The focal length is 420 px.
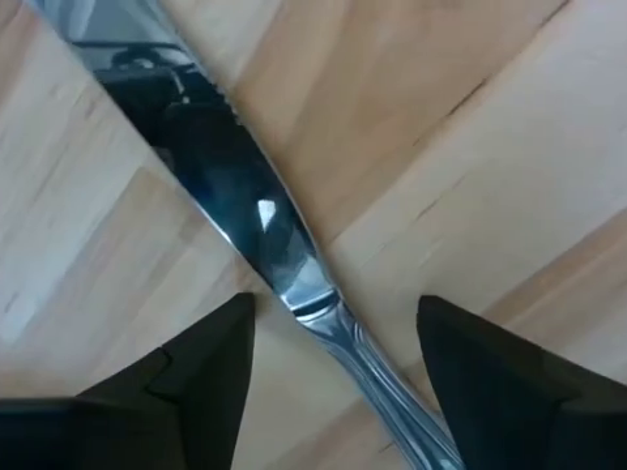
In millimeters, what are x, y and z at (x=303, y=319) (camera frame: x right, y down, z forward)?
(-2, 17, 87)

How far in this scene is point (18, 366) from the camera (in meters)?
0.110

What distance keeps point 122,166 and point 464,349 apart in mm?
72

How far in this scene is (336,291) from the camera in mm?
84

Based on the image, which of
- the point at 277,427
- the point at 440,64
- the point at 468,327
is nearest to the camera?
the point at 440,64

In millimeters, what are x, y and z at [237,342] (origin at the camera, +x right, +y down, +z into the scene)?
(-16, 22, 86)

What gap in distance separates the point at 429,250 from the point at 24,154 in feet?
0.253

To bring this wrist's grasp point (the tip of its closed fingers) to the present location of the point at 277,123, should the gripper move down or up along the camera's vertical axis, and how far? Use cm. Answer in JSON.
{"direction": "up", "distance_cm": 3.8}

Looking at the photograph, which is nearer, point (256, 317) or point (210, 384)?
point (210, 384)

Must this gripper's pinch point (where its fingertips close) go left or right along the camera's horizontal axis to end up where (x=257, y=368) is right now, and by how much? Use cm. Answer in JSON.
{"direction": "left", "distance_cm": 2.0}

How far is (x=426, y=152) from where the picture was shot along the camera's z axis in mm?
69

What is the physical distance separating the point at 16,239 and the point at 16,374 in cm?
4.8

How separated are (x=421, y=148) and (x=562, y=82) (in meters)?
0.022

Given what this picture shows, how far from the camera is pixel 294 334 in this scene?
0.093 meters

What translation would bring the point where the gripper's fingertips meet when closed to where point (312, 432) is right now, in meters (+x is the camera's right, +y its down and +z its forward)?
(-0.007, 0.033, 0.003)

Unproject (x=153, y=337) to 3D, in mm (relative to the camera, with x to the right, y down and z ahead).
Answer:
(-39, 25, 100)

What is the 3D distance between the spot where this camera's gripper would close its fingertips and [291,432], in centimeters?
3.6

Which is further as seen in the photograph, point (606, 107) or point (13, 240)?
point (13, 240)

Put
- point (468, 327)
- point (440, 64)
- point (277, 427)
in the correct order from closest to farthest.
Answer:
1. point (440, 64)
2. point (468, 327)
3. point (277, 427)

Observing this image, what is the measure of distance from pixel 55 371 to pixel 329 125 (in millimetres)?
100

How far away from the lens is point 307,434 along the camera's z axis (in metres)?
0.114

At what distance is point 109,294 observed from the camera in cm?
9.3

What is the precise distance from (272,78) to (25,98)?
42 mm

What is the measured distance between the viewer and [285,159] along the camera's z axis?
7.0 centimetres

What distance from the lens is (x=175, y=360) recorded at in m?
0.069

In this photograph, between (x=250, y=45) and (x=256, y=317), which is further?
(x=256, y=317)

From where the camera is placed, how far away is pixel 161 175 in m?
0.074
